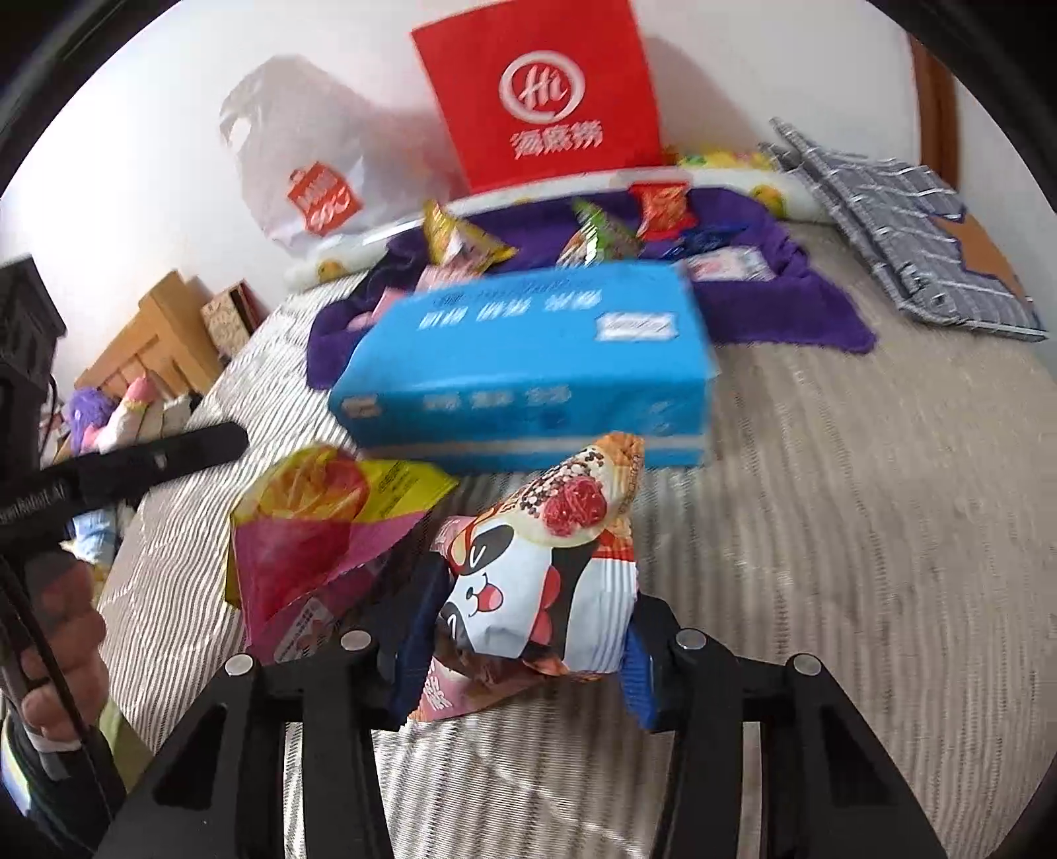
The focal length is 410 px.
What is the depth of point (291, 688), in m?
0.061
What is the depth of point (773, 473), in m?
0.149
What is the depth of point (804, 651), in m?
0.103
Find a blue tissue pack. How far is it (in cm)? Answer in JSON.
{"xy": [504, 371], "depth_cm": 14.0}
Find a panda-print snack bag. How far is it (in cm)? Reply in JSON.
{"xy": [545, 592], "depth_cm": 8.3}
